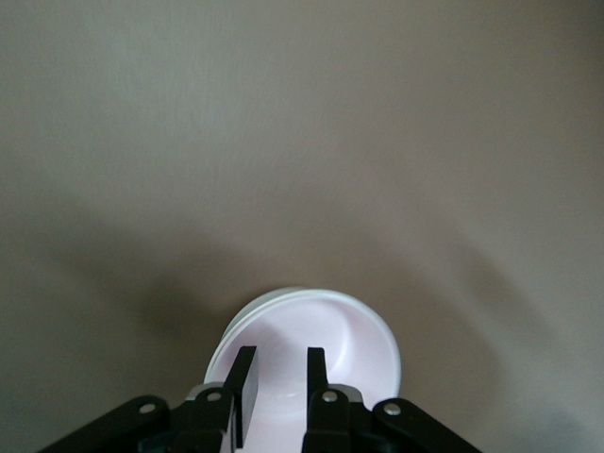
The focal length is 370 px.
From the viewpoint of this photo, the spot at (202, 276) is 234 mm away.
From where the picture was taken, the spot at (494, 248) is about 292 mm away.
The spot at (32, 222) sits 202 mm from the camera.
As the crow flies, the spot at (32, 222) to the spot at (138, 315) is 79 mm.
